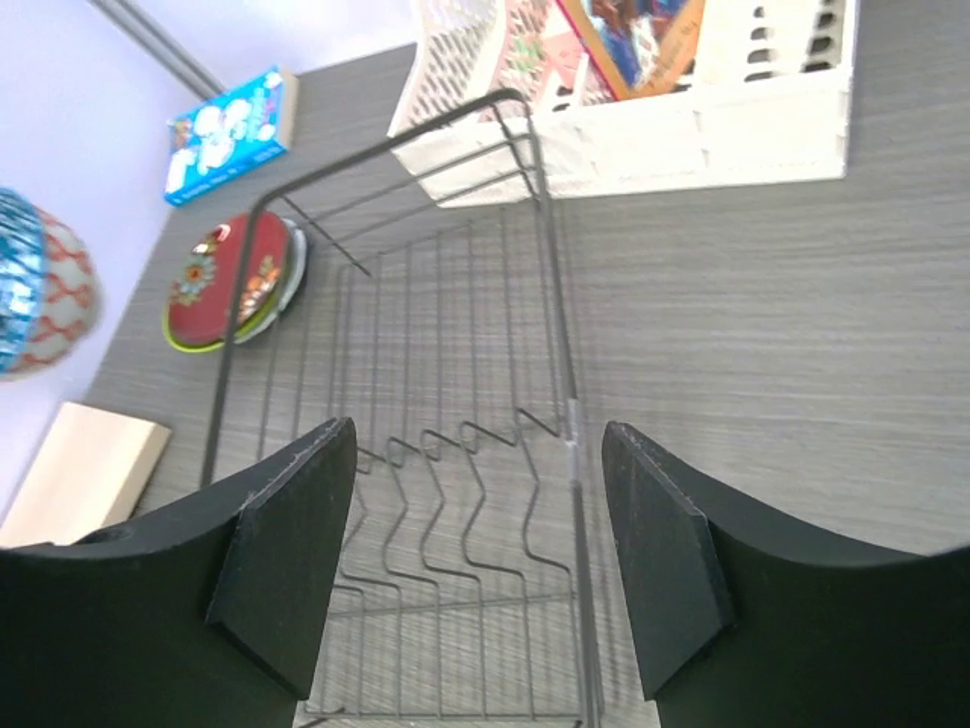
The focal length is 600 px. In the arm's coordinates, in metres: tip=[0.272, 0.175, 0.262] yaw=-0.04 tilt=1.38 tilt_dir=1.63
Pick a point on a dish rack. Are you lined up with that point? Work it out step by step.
Dish rack: at (426, 332)
Going straight down, the gripper lands at: (679, 570)
Error right in the picture ≈ -0.177 m
Error up in the picture ≈ 0.201 m
Picture right, in the arm's axes = (cos(yaw), sin(yaw)) = (cos(-0.04), sin(-0.04)) = (0.999, -0.040)
Picture up, in the arm's axes = (-sin(yaw), cos(yaw)) = (0.040, 0.999)
Move = error right * picture right + error up * picture up = -0.177 * (0.999, -0.040) + 0.201 * (0.040, 0.999) = (-0.169, 0.208) m
New position = tip + move = (0.272, 0.175) + (-0.169, 0.208) = (0.103, 0.383) m
Distance to move = sqrt((-0.169)^2 + 0.208^2) = 0.268 m
Lined up (within 0.02 m)? 0.268 >= 0.02, so no
